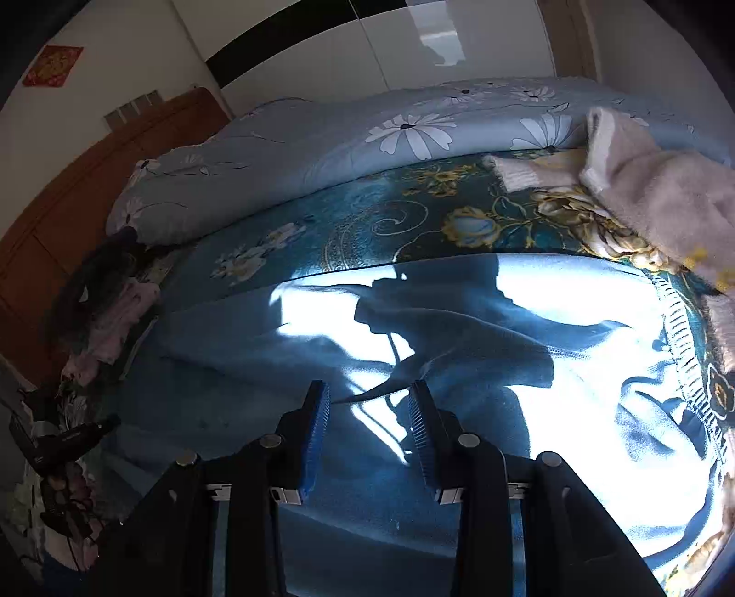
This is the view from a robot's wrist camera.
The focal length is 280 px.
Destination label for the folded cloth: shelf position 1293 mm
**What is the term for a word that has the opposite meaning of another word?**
Such a word is called an antonym.

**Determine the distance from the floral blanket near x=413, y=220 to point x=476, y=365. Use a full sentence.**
Point x=476, y=365 lies at a distance from the floral blanket near x=413, y=220 of about 22.1 cm.

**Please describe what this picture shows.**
A two-jawed black gripper is positioned over a bed on which a blue cloth lies in bright light and shadow, with floral bedding and a pale pink fuzzy item beyond it.

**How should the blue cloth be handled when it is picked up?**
Pinch a raised fold gently and lift it slowly so that the bedding underneath is not pulled along.

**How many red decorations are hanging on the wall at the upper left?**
One decoration

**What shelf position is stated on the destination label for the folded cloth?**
The stated shelf position is 1293 mm.

